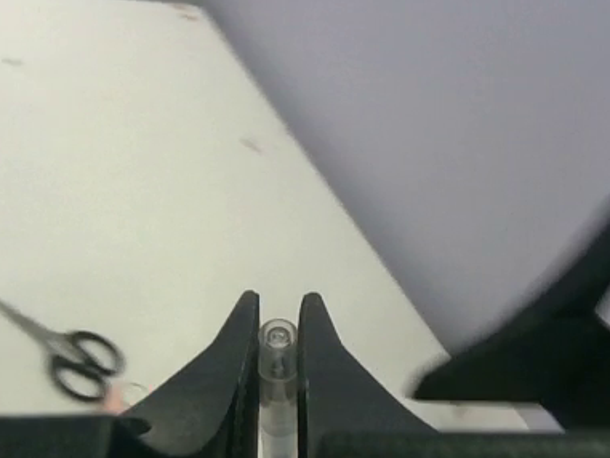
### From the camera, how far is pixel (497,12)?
0.768 m or so.

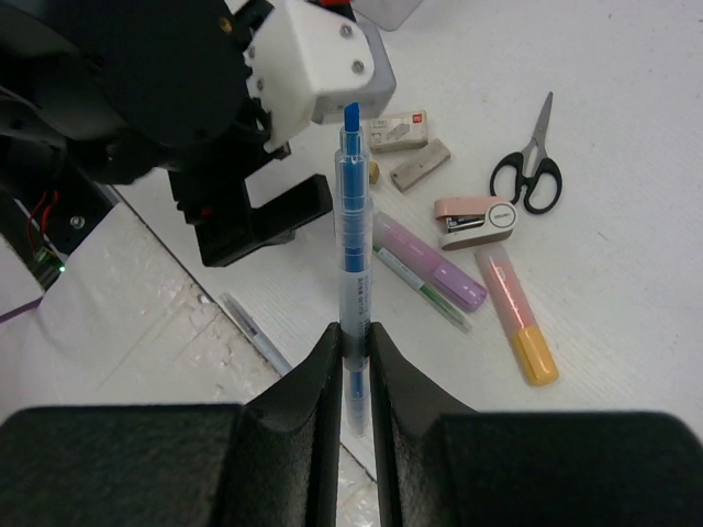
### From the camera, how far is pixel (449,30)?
0.418 m or so.

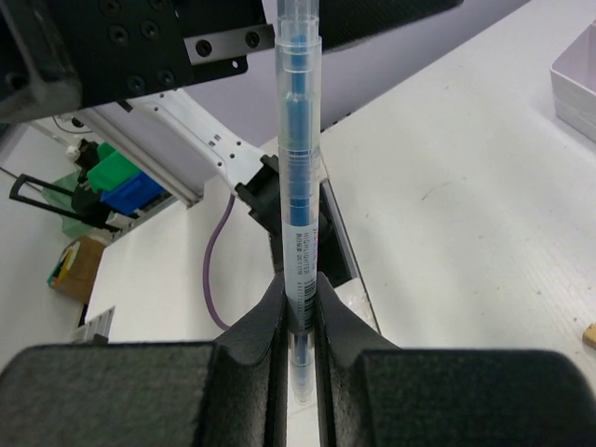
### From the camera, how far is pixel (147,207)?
1.056 m or so.

